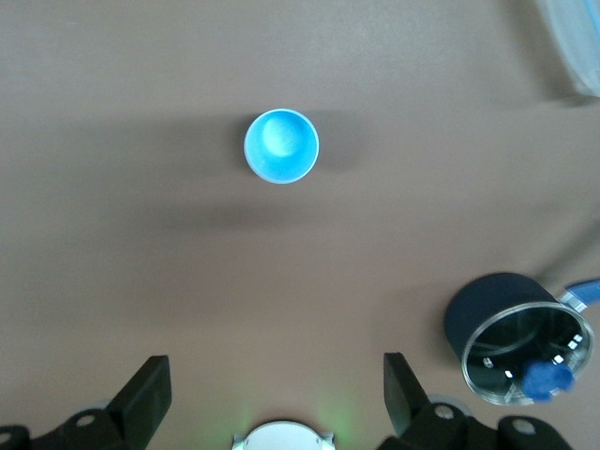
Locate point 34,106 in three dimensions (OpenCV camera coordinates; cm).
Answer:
(-32.3, -14.5, 43.3)

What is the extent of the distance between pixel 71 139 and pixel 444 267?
20.70 inches

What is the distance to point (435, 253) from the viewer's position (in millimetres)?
512

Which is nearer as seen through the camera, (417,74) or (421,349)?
(417,74)

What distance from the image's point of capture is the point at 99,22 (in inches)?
15.70

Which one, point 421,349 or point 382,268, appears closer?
point 382,268

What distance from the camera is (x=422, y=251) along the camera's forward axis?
511 mm

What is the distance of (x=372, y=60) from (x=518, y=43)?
0.545 ft

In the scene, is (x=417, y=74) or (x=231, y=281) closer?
(x=417, y=74)

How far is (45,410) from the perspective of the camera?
0.63 m

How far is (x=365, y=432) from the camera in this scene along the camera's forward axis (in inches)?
25.80

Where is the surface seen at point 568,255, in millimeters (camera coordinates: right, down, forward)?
(381, 42, 514)

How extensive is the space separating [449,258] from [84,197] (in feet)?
1.66

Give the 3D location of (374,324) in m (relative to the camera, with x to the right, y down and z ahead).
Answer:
(0.112, 0.152, 0.560)

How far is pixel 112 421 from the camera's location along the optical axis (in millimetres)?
109

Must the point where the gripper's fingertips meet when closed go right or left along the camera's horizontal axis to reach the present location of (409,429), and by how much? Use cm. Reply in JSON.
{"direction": "right", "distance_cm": 4.0}

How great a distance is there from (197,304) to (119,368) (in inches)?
7.57

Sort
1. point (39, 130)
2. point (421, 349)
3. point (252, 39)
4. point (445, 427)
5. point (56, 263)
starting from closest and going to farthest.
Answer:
point (445, 427) → point (252, 39) → point (39, 130) → point (56, 263) → point (421, 349)

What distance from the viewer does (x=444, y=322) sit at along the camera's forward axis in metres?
0.55

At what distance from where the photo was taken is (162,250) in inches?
20.03

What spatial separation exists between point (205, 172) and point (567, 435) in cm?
78.3

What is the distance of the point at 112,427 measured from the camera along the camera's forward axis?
10.1 cm

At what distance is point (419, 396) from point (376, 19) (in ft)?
1.32

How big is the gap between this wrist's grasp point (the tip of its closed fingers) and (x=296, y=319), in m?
0.40

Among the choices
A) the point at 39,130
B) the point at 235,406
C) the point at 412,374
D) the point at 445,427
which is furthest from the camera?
the point at 235,406

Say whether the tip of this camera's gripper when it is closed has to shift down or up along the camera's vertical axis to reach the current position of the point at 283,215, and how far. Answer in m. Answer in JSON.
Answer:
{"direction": "up", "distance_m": 0.075}

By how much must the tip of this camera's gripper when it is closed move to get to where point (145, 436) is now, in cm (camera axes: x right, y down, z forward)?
(-4.3, 1.2, -4.1)
